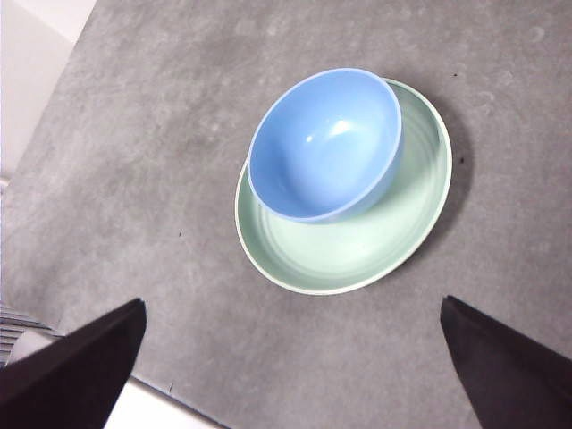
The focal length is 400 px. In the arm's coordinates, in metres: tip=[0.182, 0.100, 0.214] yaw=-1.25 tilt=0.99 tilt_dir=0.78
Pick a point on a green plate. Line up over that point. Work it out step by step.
Green plate: pixel (334, 258)
Where the gripper would land: (455, 372)
Error right in the picture ≈ -0.079 m
Error up in the picture ≈ 0.090 m
Picture right, in the arm's axes = (cos(yaw), sin(yaw)) = (cos(-1.25), sin(-1.25)) = (0.315, -0.949)
Picture up, in the arm's axes = (-sin(yaw), cos(yaw)) = (0.949, 0.315)
Move = error right × picture right + error up × picture up = -0.079 × (0.315, -0.949) + 0.090 × (0.949, 0.315) = (0.061, 0.103) m
Goal = tip + move = (0.182, 0.100) + (0.061, 0.103) = (0.243, 0.203) m
Length of the move = √(0.061² + 0.103²) = 0.120 m
Lined up already (within 0.02 m)? 0.120 ≥ 0.02, so no
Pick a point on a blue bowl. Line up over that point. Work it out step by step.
Blue bowl: pixel (324, 155)
Where the gripper would land: (455, 372)
Error right in the picture ≈ -0.082 m
Error up in the picture ≈ 0.194 m
Picture right, in the arm's axes = (cos(yaw), sin(yaw)) = (cos(-1.25), sin(-1.25)) = (0.315, -0.949)
Picture up, in the arm's axes = (-sin(yaw), cos(yaw)) = (0.949, 0.315)
Move = error right × picture right + error up × picture up = -0.082 × (0.315, -0.949) + 0.194 × (0.949, 0.315) = (0.158, 0.139) m
Goal = tip + move = (0.182, 0.100) + (0.158, 0.139) = (0.340, 0.239) m
Length of the move = √(0.158² + 0.139²) = 0.210 m
Lined up already (within 0.02 m)? 0.210 ≥ 0.02, so no
